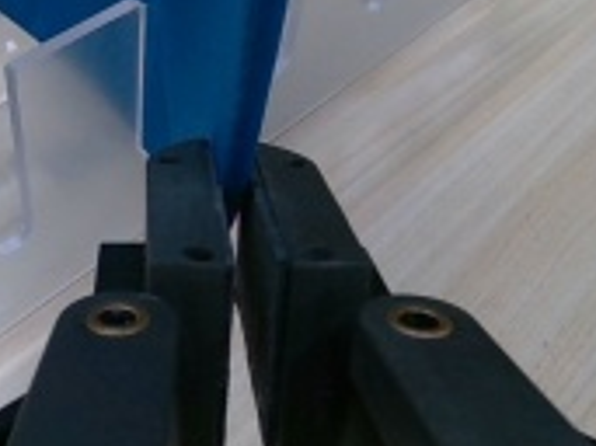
What's the camera depth reading for the point at (238, 200)?
A) 1.3 centimetres
B) 11.2 centimetres
C) 5.5 centimetres
D) 2.7 centimetres
B
is the camera less than 5.2 centimetres away from the point at (339, 360)
A) No
B) Yes
A
The point at (102, 26) vs the point at (19, 367), which is nearer the lens?
A) the point at (19, 367)
B) the point at (102, 26)
B
Which has the larger depth value, the point at (176, 339) or the point at (235, 67)?
A) the point at (235, 67)
B) the point at (176, 339)
A
